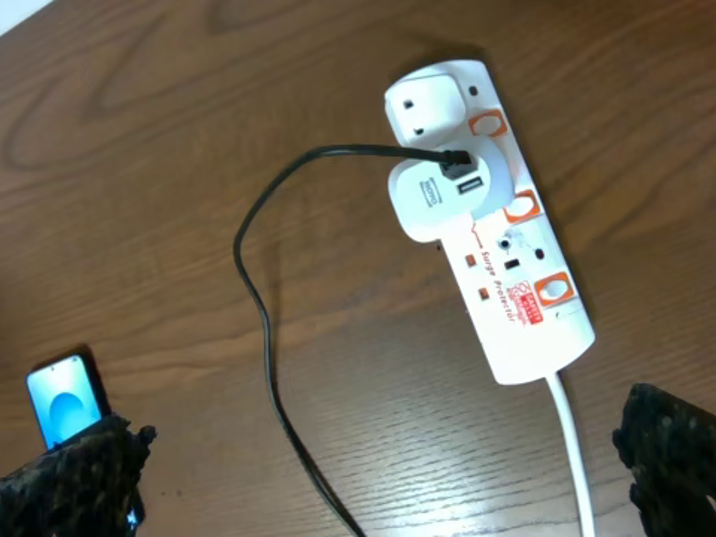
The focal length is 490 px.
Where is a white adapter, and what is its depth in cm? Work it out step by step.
Pixel: (478, 211)
Opposite edges: (470, 317), (572, 275)
Size in the image = sqrt((572 - 470)^2 + (317 - 275)^2) = 110 px
Physical size: about 6.6 cm
Distance from the camera = focal length * physical size / size in the image = 490 * 6.6 / 110 = 29.4 cm
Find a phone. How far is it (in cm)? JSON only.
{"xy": [67, 393], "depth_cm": 42.1}
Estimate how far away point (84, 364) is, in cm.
41.6
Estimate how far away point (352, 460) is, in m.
0.36
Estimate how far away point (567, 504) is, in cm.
31.6
